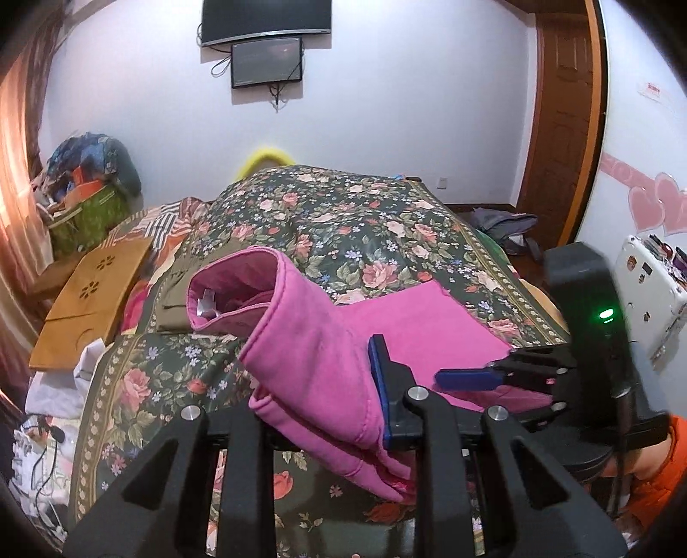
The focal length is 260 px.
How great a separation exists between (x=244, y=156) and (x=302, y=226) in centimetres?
120.6

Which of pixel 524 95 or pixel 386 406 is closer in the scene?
pixel 386 406

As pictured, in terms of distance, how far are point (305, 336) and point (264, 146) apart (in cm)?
163.2

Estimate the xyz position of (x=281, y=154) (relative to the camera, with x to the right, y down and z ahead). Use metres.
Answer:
(-0.384, -0.742, 1.451)

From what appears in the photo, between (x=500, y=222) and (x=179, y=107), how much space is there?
81.88 inches

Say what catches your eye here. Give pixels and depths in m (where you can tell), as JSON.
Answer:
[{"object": "dark floral quilt", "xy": [344, 228], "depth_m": 0.504}, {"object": "wooden door", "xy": [563, 112]}, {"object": "pink pants", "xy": [309, 356], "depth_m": 0.071}, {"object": "olive-green garment", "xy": [172, 296], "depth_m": 0.359}, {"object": "peach curtain", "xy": [17, 142]}, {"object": "wooden board", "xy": [92, 296]}]

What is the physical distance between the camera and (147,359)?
0.858 ft

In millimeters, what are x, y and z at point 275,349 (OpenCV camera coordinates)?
(-18, 18, 64)

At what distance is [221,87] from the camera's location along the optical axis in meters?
1.108

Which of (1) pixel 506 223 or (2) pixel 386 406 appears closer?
(2) pixel 386 406

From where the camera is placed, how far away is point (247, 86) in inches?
44.51

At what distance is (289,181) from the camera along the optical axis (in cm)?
75.2

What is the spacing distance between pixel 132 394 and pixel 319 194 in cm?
65.5

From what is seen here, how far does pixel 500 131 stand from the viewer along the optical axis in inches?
65.69

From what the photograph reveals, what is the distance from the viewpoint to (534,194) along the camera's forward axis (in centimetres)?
178.0

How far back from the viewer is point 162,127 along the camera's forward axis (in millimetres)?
1117

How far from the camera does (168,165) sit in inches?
50.17

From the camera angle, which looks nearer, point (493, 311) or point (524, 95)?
point (493, 311)
